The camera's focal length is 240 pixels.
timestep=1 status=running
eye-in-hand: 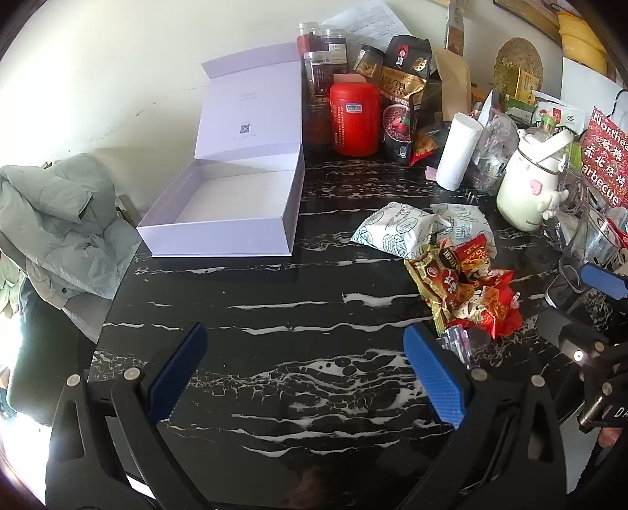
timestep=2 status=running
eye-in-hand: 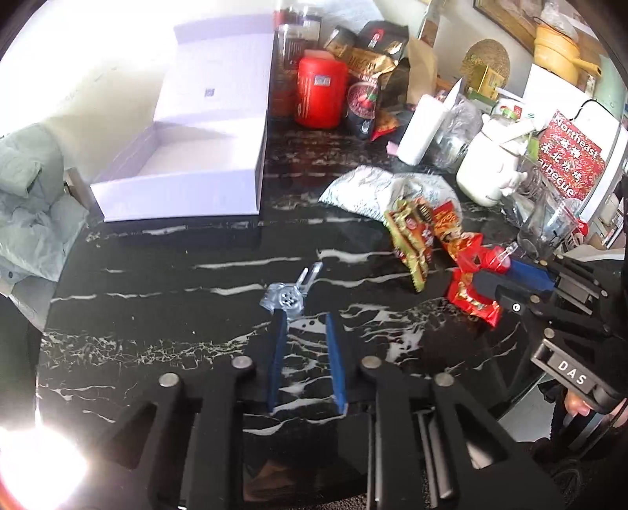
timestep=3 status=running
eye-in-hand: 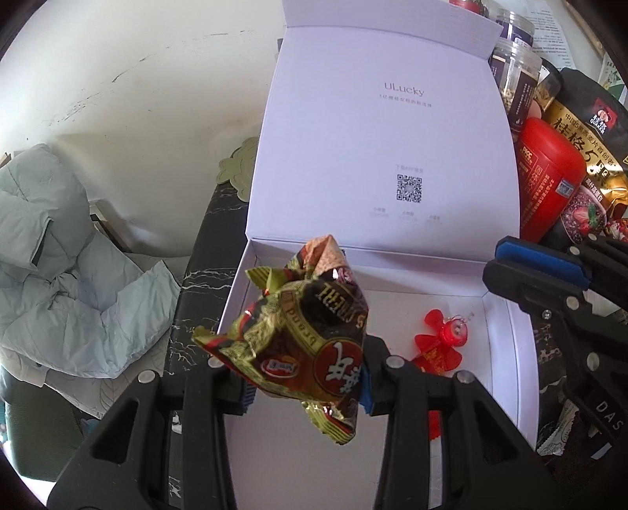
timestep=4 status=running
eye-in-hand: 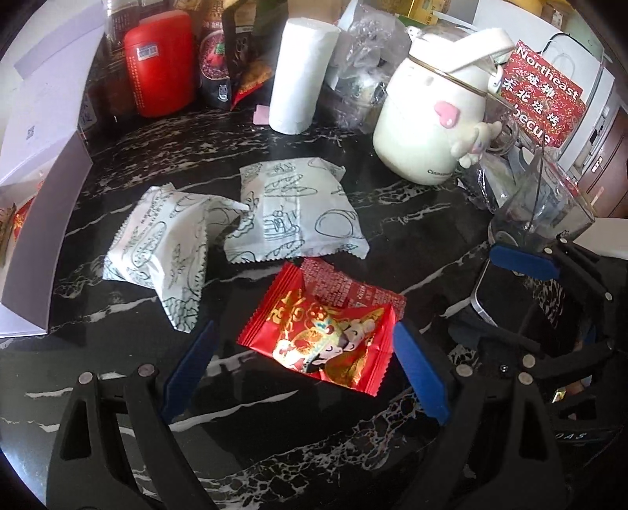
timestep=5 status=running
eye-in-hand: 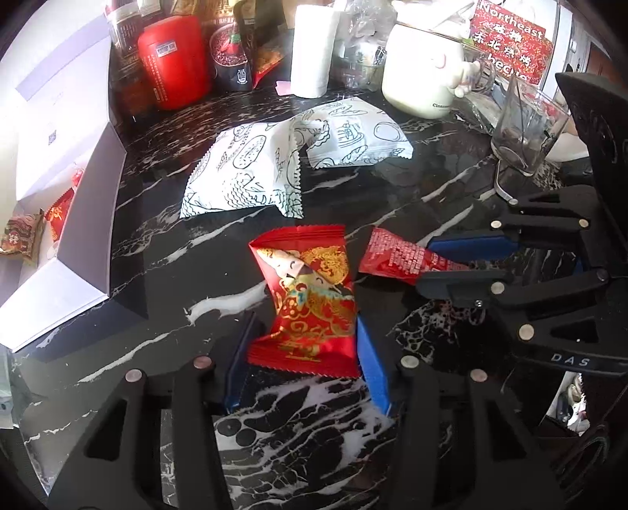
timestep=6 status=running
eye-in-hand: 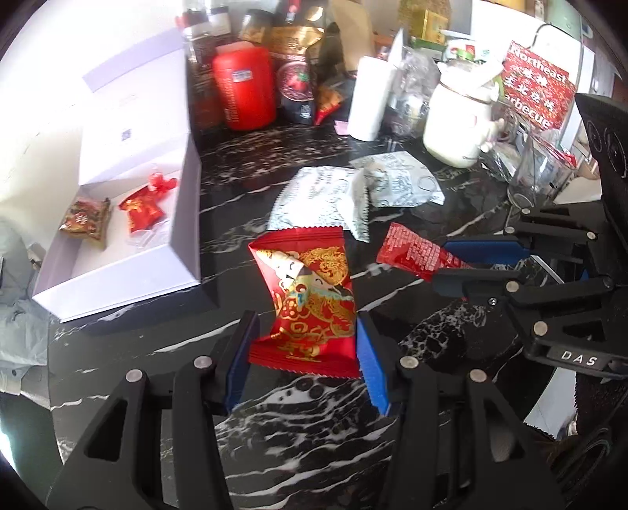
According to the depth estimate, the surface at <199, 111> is 37.0 cm from the camera.
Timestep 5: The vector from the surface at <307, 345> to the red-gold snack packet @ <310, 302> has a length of 2.0 cm.
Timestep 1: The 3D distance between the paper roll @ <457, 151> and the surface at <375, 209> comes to 17.9 cm.
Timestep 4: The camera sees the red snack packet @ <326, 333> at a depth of 11.4 cm.
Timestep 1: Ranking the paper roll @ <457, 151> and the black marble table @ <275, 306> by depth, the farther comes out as the paper roll.
